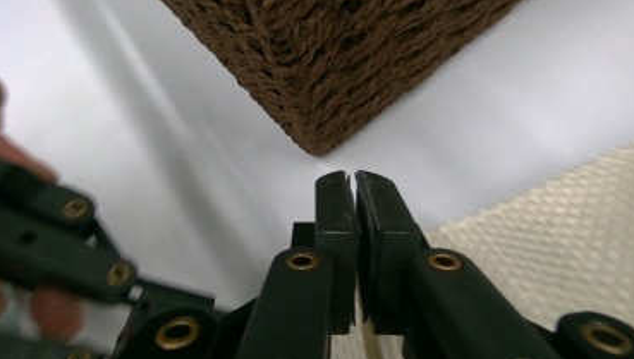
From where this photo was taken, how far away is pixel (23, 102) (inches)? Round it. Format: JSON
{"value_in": 9}
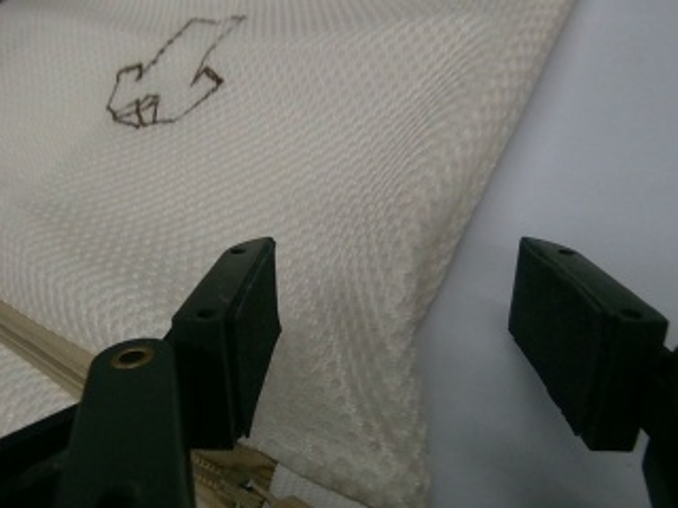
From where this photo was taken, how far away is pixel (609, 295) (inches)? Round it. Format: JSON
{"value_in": 3}
